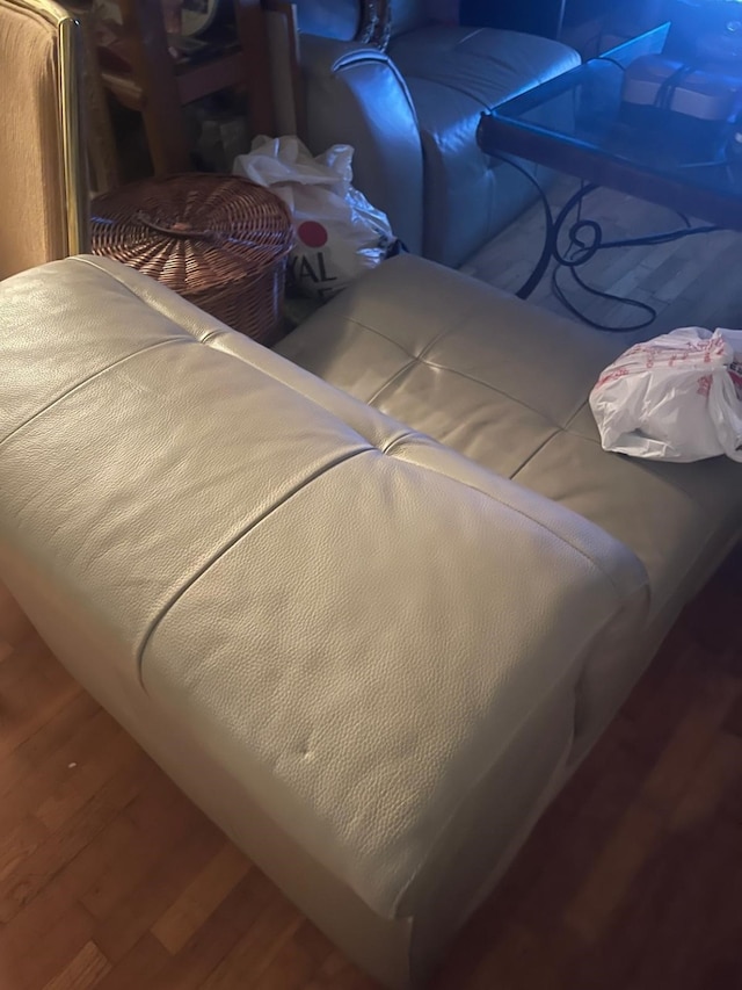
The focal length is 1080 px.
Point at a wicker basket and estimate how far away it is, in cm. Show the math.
Position in the image: (203, 243)
Edges: (99, 196), (282, 282)
Apparent size = √((282 - 99)² + (282 - 196)²) = 202 px
Actual size ≈ 36.7 cm
Depth = focal length × actual size / apparent size = 1080 × 36.7 / 202 = 196.2 cm
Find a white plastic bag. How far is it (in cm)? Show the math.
Position in the image: (320, 212)
Edges: (274, 138), (358, 274)
Apparent size = √((358 - 274)² + (274 - 138)²) = 160 px
Actual size ≈ 32.1 cm
Depth = focal length × actual size / apparent size = 1080 × 32.1 / 160 = 216.7 cm
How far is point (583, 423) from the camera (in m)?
1.709
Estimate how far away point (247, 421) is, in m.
1.249
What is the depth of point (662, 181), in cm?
188.6
